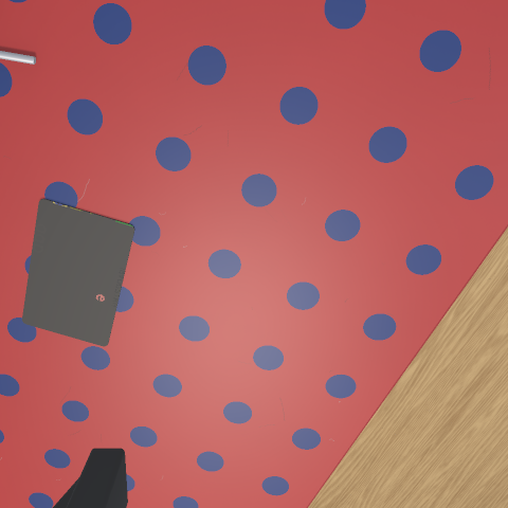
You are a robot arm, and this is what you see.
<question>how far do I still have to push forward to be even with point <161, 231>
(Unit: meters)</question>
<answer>Approximately 0.229 m</answer>
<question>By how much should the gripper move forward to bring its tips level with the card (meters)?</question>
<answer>Approximately 0.239 m</answer>
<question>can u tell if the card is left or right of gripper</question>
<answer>Left</answer>
